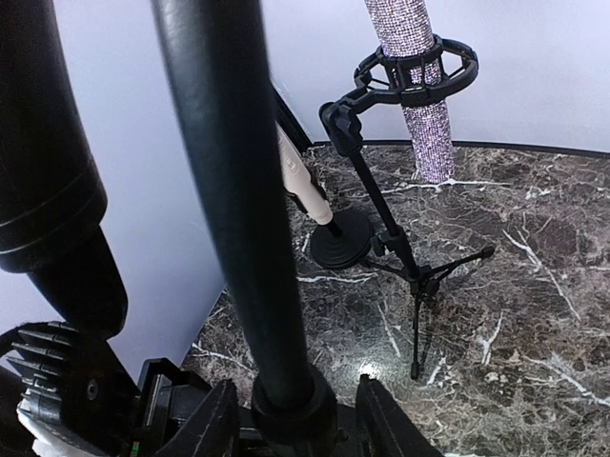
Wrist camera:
Question: Looking from the black mic near (53, 202) in the image, is the glittering microphone near (401, 21) up or down?
Answer: up

Question: To get to the glittering microphone near (401, 21) in this view, which way must the black mic near (53, 202) slide, left or right?
Answer: right

Question: Seen from the camera, does the black mic near (53, 202) have to move closer or farther to get over to the glittering microphone near (401, 21)?
Answer: farther

